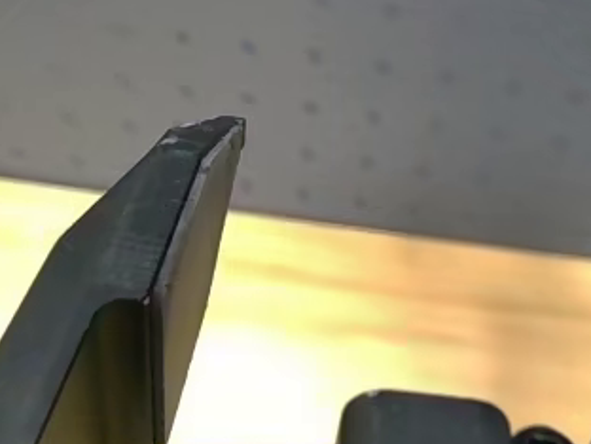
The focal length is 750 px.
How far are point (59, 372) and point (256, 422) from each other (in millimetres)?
211

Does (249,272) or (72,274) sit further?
(249,272)

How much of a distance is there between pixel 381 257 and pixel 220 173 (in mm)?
216

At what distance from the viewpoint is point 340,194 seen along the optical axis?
0.315 m

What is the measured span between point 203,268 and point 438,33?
0.170 m

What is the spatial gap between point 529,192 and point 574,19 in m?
0.084

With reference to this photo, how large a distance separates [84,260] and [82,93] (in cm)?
22.1

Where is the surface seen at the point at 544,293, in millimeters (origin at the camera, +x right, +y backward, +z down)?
(102, -304, 30)

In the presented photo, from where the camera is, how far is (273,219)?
33.4 centimetres

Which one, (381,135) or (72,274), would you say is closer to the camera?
(72,274)

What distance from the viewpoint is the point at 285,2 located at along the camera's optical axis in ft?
0.819

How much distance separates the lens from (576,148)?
0.278 meters

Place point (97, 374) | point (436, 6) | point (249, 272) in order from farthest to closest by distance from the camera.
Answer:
1. point (249, 272)
2. point (436, 6)
3. point (97, 374)

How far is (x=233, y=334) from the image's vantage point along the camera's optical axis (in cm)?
30.4

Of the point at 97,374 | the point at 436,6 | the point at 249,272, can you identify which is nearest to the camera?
the point at 97,374

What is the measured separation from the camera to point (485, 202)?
1.006 feet

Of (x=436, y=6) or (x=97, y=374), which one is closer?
(x=97, y=374)

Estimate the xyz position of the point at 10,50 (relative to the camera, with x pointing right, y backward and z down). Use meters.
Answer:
(-0.103, -0.284, -0.063)

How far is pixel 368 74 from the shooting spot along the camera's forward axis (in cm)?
26.7

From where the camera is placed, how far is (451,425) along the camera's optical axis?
0.213 feet

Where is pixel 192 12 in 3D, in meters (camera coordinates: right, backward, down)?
(-0.036, -0.259, -0.072)

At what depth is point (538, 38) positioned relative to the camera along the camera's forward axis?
244 millimetres

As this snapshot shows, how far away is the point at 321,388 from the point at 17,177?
15.7cm
